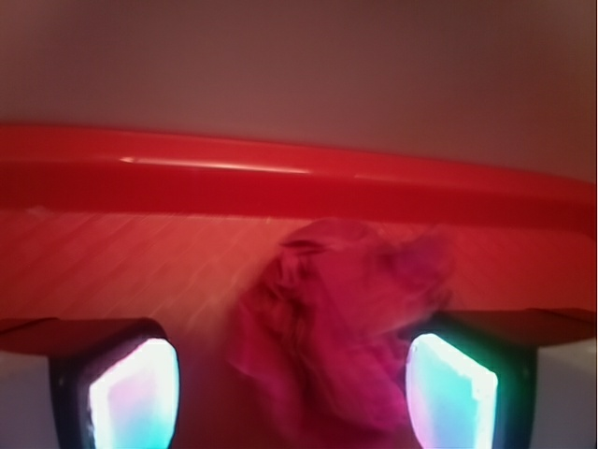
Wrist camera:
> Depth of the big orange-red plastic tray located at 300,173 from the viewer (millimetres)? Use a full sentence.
The distance between the lens and the big orange-red plastic tray located at 300,173 is 115 millimetres.
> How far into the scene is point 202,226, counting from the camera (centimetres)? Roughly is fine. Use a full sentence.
The distance from the camera to point 202,226 is 10 centimetres.
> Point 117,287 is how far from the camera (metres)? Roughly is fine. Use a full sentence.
Seen from the camera, point 117,287 lies at a depth of 0.09 metres.
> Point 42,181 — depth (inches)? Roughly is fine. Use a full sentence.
The distance from the camera to point 42,181 is 4 inches.
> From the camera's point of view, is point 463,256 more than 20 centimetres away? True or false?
false
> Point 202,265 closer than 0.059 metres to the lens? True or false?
false
